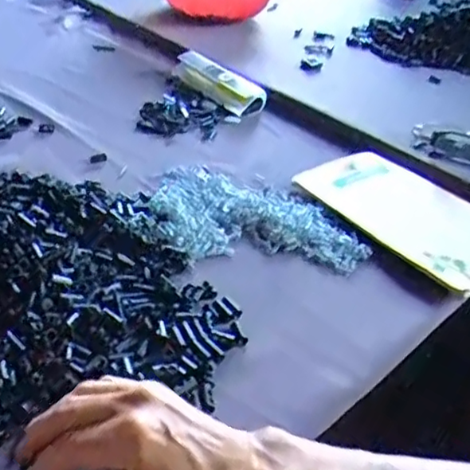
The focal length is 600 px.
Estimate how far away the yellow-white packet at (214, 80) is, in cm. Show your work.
Edge pixels: (178, 59), (264, 106)
Physical size: about 13.7 cm
Apparent size = sqrt((264 - 178)^2 + (106 - 59)^2) = 98 px
Depth = focal length * physical size / apparent size = 600 * 13.7 / 98 = 83.9 cm
